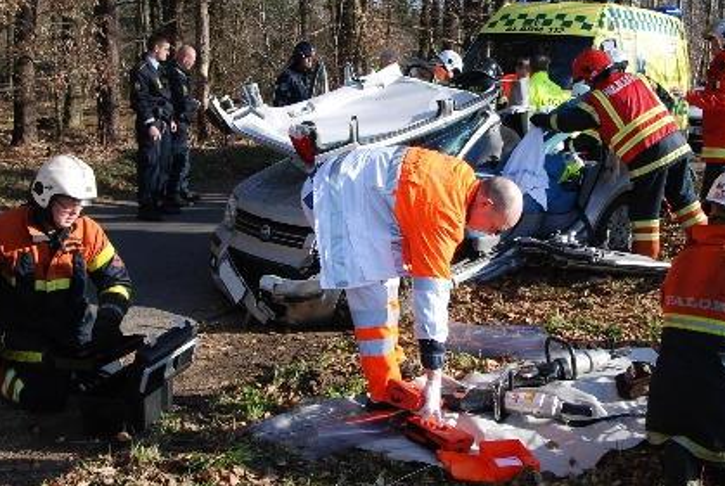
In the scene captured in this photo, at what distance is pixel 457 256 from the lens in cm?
748

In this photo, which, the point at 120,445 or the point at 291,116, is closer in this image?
the point at 120,445

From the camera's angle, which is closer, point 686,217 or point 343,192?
point 343,192

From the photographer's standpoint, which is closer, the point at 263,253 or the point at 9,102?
the point at 263,253

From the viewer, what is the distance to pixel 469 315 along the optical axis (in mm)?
7497

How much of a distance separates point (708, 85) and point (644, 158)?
1.40m

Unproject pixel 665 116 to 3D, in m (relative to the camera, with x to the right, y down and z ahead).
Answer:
(2.42, -1.01, 7.51)

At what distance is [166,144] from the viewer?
1172 centimetres

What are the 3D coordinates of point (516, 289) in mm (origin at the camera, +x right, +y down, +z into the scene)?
(1304, 396, 8134)

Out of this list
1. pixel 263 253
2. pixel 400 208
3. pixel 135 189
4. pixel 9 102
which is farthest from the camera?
pixel 9 102

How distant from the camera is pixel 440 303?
4.85 m

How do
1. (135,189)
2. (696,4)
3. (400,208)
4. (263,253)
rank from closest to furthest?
1. (400,208)
2. (263,253)
3. (135,189)
4. (696,4)

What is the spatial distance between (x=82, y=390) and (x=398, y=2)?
20414 mm

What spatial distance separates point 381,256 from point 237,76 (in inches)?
727

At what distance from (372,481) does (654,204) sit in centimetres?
397

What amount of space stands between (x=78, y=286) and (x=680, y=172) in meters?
4.73

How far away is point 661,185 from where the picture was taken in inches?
298

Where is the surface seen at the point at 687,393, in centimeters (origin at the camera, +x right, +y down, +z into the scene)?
(146, 68, 427)

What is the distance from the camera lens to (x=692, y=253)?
171 inches

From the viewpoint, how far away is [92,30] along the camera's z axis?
1592 centimetres

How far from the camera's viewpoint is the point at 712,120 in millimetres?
8322

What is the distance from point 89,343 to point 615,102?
4.27m

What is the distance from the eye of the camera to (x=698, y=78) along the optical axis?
36.3 m
